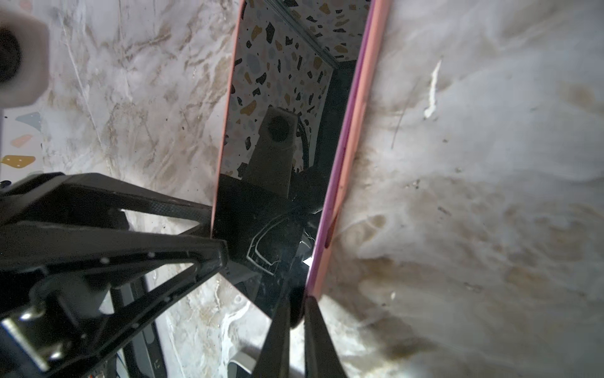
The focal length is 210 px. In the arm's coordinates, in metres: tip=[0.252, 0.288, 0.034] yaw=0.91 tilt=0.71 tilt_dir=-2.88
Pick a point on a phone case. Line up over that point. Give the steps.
Phone case: at (349, 131)
Going straight down, the gripper lands at: (314, 290)
Offset right in the picture ≈ 0.022 m
Offset up in the picture ≈ 0.071 m
Picture right, in the arm's axes = (cos(yaw), sin(yaw)) = (cos(0.91), sin(0.91)) = (0.614, 0.790)
Picture up, in the arm's axes = (-sin(yaw), cos(yaw)) = (-0.790, 0.614)
Move = offset right × picture right + offset up × picture up = 0.022 × (0.614, 0.790) + 0.071 × (-0.790, 0.614) = (-0.043, 0.061) m
Target = tip + move = (0.252, 0.288) + (-0.043, 0.061) = (0.209, 0.349) m
Length of the move = √((-0.043)² + 0.061²) = 0.075 m
Lined up before moving (within 0.02 m)? 0.075 ≥ 0.02, so no
